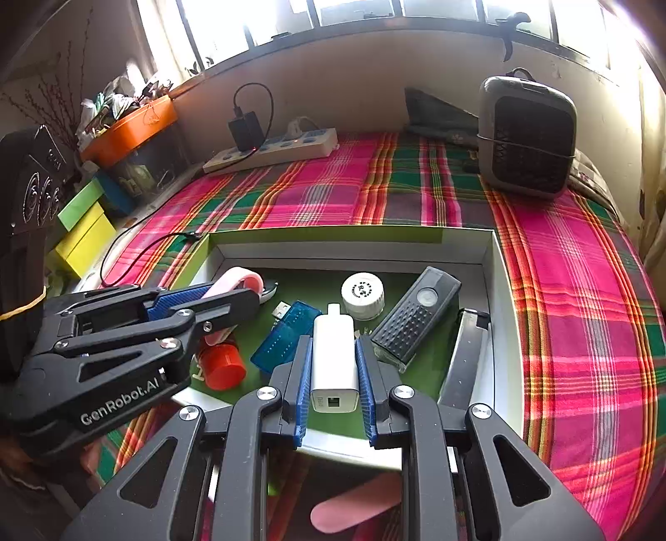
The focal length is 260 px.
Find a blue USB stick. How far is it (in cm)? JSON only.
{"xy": [283, 335], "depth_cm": 15.5}
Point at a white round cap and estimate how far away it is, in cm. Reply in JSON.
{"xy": [363, 291], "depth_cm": 15.9}
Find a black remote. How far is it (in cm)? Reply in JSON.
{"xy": [416, 318], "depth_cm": 13.5}
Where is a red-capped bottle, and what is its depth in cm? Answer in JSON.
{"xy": [221, 366], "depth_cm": 13.5}
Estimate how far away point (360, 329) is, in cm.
16.4
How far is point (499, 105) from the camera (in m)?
0.162
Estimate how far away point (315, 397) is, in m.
0.099
